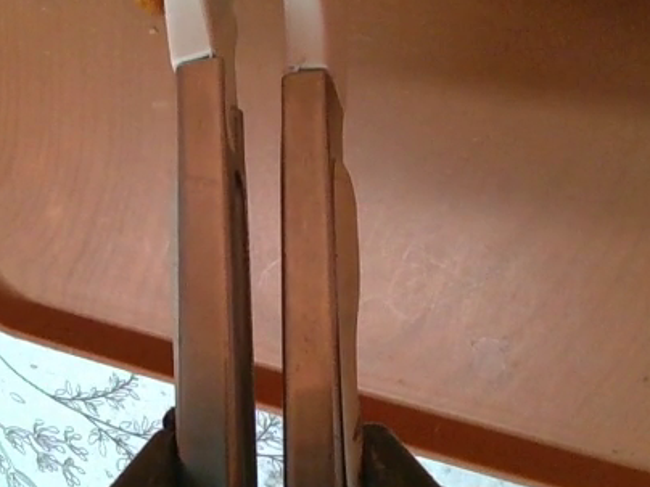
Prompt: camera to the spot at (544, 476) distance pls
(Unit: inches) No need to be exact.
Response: 7

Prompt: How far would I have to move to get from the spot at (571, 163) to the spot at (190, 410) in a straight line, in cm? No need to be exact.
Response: 12

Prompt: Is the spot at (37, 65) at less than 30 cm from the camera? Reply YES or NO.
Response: YES

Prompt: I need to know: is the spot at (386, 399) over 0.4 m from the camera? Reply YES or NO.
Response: NO

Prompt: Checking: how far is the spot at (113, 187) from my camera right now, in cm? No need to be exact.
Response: 19

